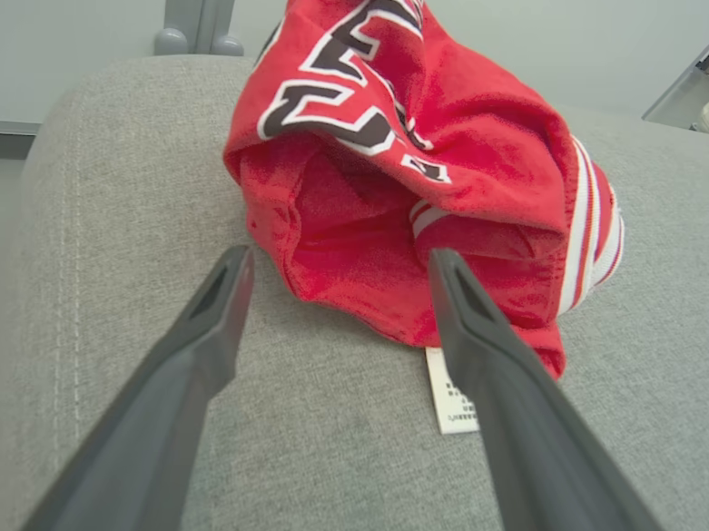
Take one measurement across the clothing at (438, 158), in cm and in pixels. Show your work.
Physical size ~ 10.8 cm
Opposite edges: (362, 319), (486, 59)
Size in pixels = sqrt((486 - 362)**2 + (319 - 59)**2) = 288 px
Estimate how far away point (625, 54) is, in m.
0.786
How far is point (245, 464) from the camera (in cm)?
14.5
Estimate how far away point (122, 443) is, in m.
0.064
